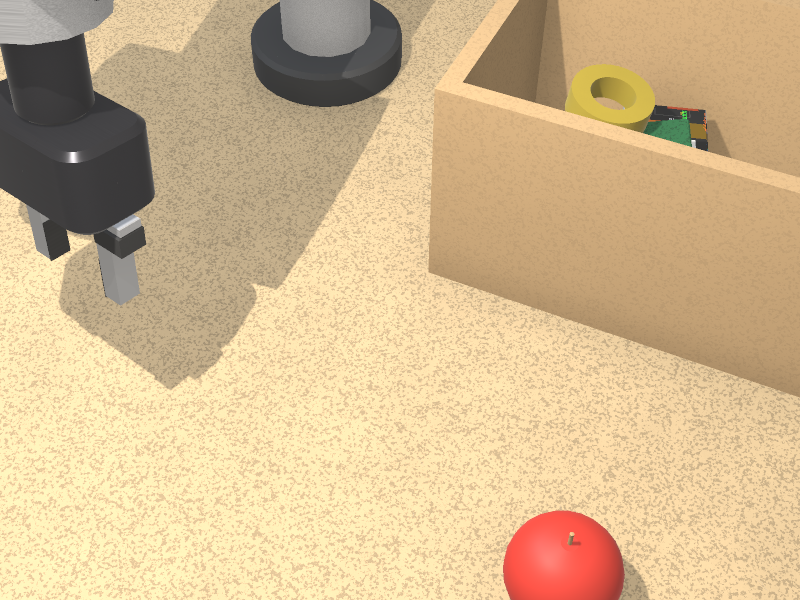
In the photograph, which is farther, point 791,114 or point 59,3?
point 791,114

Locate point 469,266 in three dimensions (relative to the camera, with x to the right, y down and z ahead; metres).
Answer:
(0.050, -0.024, 0.807)

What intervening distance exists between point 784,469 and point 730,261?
0.140m

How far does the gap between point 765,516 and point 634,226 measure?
199 millimetres

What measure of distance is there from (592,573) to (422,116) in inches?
18.59

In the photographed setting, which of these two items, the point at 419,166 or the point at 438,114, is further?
the point at 419,166

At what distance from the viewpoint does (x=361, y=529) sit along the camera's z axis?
0.686m

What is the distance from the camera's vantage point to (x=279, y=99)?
0.968 meters

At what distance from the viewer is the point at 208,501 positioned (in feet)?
2.294

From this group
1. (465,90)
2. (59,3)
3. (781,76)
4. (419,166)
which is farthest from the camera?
(419,166)

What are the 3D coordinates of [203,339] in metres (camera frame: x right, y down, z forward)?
(-0.139, 0.028, 0.787)

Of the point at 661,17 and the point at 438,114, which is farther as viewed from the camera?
the point at 661,17

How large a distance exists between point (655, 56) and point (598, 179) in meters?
0.190

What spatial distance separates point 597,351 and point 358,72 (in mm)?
328

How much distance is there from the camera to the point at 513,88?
0.836m

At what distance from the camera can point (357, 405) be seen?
2.458ft

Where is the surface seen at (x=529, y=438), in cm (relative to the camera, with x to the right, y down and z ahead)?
(8.5, 9.1, 73.2)

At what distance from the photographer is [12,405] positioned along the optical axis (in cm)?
74.8

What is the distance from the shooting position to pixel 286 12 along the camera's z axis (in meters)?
0.937

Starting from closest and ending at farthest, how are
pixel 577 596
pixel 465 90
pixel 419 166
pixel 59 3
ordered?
pixel 59 3 → pixel 577 596 → pixel 465 90 → pixel 419 166

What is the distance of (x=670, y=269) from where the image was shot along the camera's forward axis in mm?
725

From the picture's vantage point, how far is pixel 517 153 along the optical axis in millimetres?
712

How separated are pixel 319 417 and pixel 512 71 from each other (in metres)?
0.291
